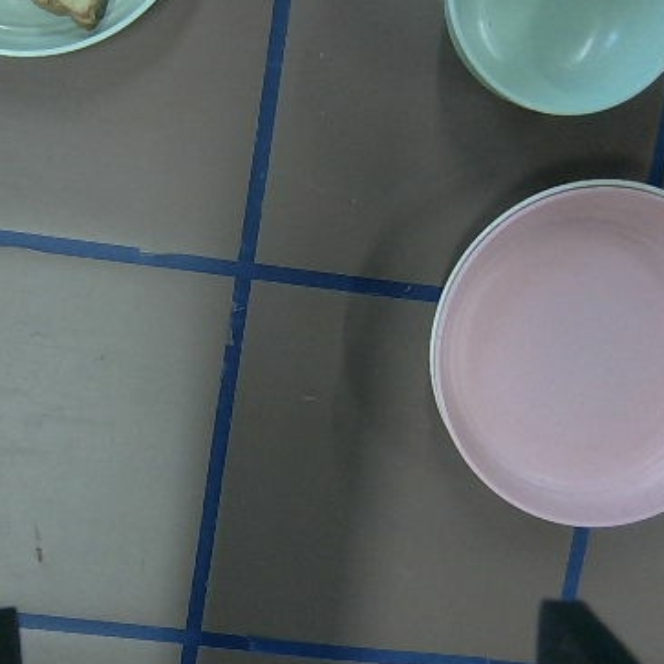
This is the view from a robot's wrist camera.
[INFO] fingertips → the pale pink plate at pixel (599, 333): 44 cm
